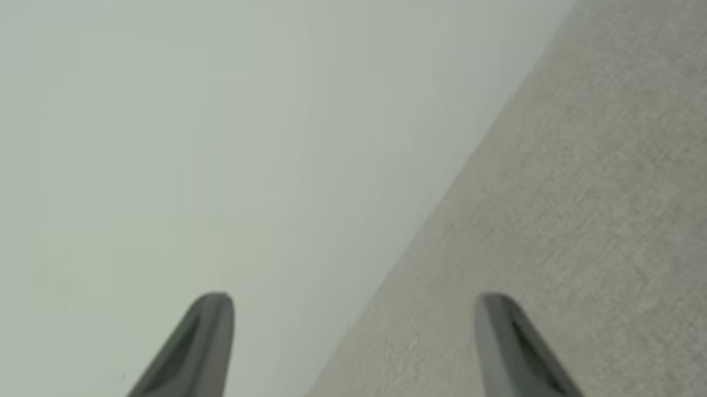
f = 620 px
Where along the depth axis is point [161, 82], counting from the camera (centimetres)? 58.4
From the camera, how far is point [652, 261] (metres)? 0.218
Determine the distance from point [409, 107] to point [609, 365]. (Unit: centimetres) 40.9
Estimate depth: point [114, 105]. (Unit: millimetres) 592
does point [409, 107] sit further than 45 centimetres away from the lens yes
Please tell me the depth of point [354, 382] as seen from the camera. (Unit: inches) 16.7
